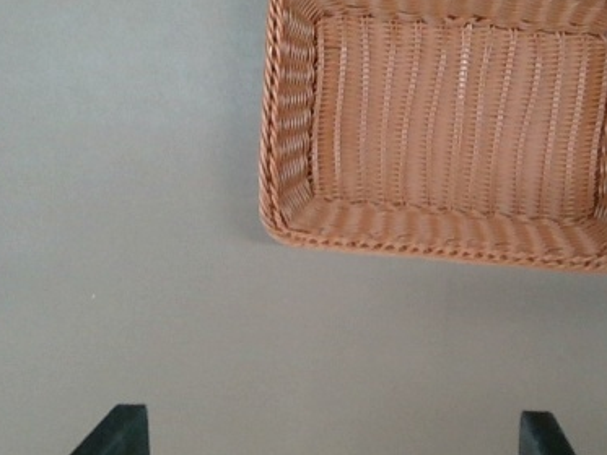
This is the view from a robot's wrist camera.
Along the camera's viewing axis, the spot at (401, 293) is 61.4 centimetres out.
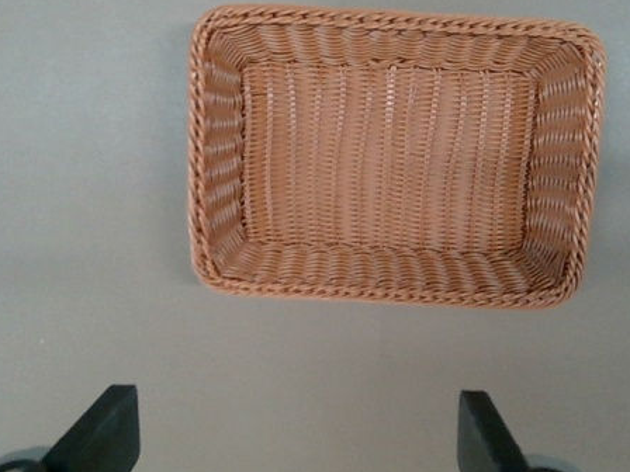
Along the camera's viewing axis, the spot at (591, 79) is 43.7 centimetres out.
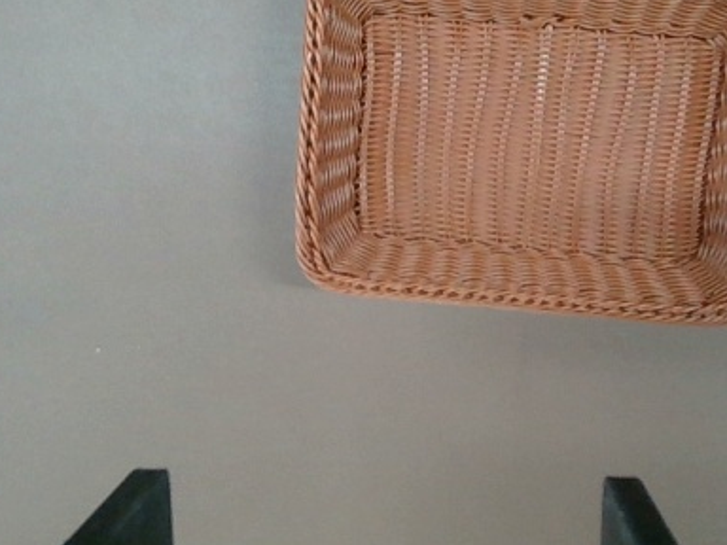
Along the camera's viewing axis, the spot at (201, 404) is 63.0 centimetres out.
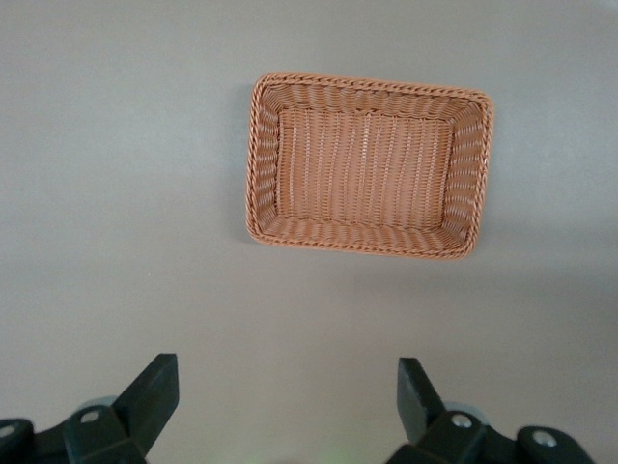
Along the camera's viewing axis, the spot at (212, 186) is 60.7 centimetres out.
